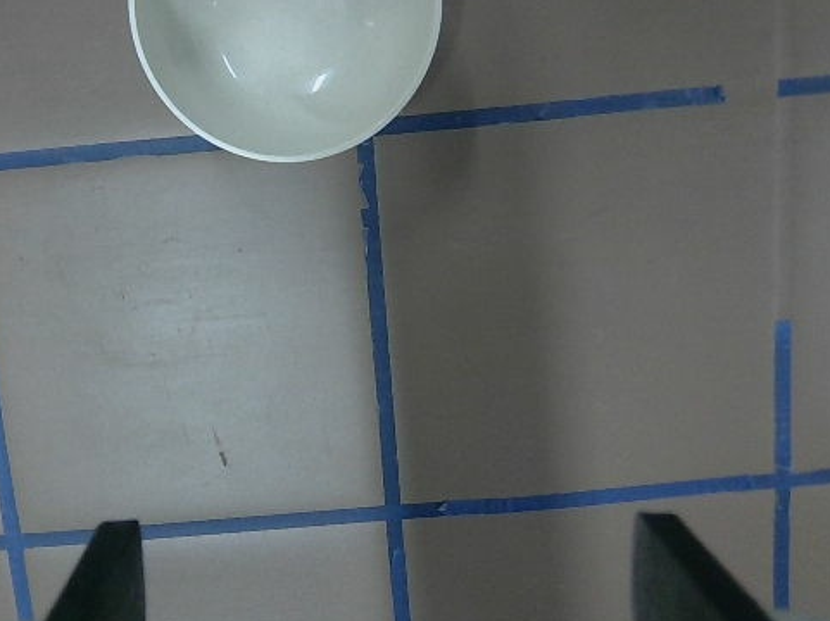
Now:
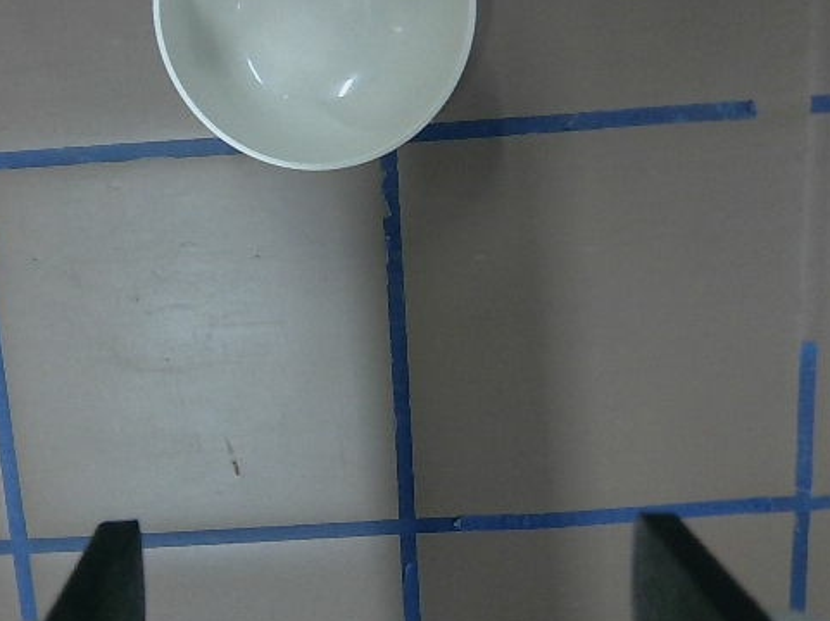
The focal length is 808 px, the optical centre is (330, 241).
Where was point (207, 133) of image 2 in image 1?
[187, 130]
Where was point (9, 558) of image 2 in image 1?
[3, 553]
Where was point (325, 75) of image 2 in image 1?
[299, 70]
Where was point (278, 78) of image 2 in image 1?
[255, 75]
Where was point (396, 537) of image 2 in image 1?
[382, 523]
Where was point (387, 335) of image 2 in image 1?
[369, 325]
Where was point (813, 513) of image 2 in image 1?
[793, 490]
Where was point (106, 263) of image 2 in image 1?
[91, 260]
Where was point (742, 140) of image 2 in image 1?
[711, 125]
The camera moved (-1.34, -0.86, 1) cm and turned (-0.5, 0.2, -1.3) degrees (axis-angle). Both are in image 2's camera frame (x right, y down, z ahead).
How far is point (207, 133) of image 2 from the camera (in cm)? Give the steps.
Match in image 1: (187, 130)
Lens distortion: small
With the camera's turn undone = (187, 130) rotated by (0.5, -0.2, 1.3) degrees = (187, 119)
Disparity in x = 187 - 207 = -20 px
Pixels from centre = 187 - 330 = -143 px
Depth = (focal length * move right - pixels from centre * move ahead) / disparity = (808 * (-1.34) - (-143) * 1) / (-20) = (-1082.72 - (-143)) / (-20) = -939.72 / (-20) = 47.0 cm
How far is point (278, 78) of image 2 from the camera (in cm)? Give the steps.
Match in image 1: (255, 75)
Lens distortion: small
With the camera's turn undone = (255, 75) rotated by (0.5, -0.2, 1.3) degrees = (256, 66)
Disparity in x = 256 - 278 = -22 px
Pixels from centre = 256 - 330 = -74 px
Depth = (focal length * move right - pixels from centre * move ahead) / disparity = (808 * (-1.34) - (-74) * 1) / (-22) = (-1082.72 - (-74)) / (-22) = -1008.72 / (-22) = 45.9 cm
